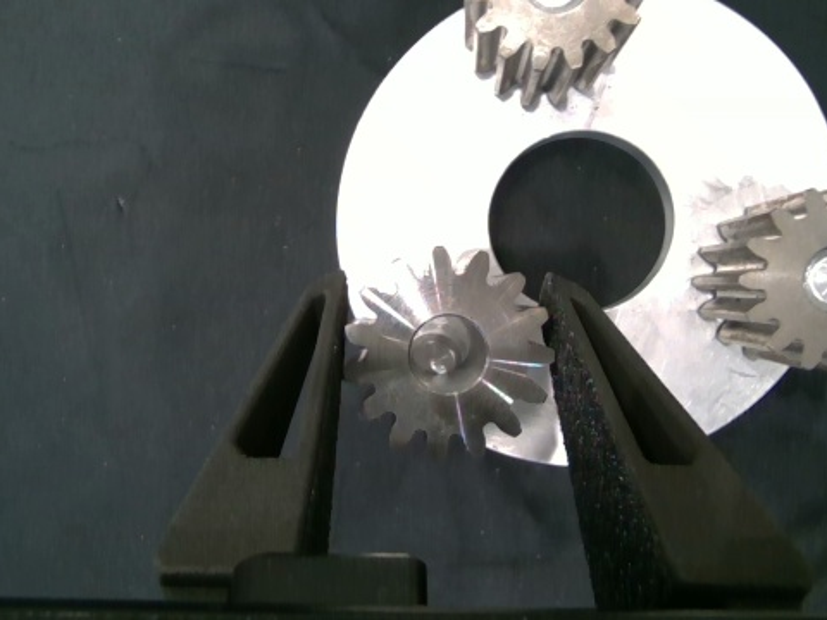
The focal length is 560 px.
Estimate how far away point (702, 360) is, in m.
0.155
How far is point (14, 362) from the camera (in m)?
0.182
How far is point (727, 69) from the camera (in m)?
0.149
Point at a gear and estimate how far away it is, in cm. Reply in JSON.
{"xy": [815, 286], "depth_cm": 12.8}
